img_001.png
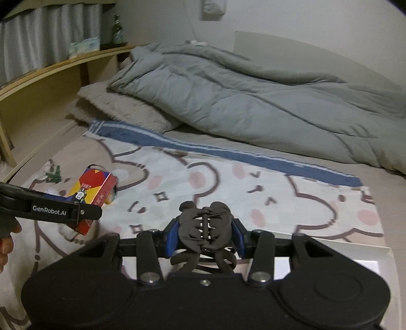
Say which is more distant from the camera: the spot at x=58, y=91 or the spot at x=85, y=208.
the spot at x=58, y=91

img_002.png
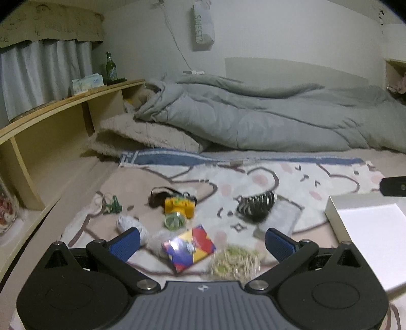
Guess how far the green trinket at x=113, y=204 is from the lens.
450 millimetres

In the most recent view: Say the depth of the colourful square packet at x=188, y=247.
339 millimetres

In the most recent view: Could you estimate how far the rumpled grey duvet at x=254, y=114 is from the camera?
766 millimetres

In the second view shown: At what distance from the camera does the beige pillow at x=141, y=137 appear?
656 millimetres

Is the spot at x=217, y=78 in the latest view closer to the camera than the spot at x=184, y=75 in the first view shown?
no

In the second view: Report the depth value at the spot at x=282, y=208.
413 millimetres

